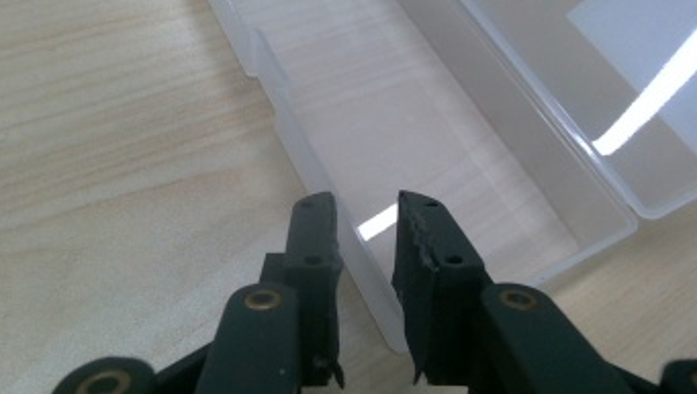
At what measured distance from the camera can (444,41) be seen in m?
0.16

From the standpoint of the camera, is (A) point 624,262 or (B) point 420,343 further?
(A) point 624,262

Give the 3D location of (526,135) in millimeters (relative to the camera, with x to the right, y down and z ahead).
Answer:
(53, -18, 137)

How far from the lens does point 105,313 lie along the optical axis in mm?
99

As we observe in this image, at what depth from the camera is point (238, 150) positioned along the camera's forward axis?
0.13 metres

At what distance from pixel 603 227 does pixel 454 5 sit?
97 millimetres

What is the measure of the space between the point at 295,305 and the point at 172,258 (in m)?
0.06

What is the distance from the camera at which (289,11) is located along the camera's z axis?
0.514ft

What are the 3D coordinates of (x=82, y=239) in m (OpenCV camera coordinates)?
(-0.067, 0.011, 0.106)

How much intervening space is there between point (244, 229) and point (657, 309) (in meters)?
0.12

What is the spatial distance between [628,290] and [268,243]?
10.3 centimetres

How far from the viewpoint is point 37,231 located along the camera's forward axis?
0.10 metres

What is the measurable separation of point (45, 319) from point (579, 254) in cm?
12.8

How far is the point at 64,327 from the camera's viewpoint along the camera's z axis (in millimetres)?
96

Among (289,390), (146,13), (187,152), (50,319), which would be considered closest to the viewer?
(289,390)

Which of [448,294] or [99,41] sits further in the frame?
[99,41]

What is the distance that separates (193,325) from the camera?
102 mm

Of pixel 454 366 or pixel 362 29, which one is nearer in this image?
pixel 454 366

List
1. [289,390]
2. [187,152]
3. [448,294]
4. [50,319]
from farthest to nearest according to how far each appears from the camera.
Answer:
[187,152]
[50,319]
[448,294]
[289,390]

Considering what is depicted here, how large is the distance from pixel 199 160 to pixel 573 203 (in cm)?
10.4

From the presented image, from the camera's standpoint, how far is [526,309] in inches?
2.70

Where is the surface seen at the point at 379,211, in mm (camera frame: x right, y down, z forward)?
(7, 4, 112)

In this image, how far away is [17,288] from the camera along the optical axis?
0.10 m
